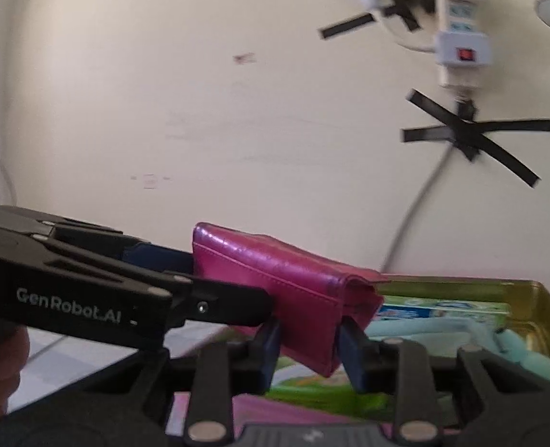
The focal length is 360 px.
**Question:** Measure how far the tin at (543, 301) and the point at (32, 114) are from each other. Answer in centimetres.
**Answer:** Just about 101.0 cm.

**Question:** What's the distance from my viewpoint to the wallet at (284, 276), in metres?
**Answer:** That's 0.141 m.

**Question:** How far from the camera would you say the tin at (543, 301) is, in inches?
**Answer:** Maybe 12.1 in.

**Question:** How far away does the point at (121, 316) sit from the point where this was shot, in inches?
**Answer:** It's roughly 3.7 in from the lens.

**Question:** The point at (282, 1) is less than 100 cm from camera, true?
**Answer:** Yes

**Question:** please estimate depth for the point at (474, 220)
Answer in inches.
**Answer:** Roughly 15.7 in from the viewpoint.

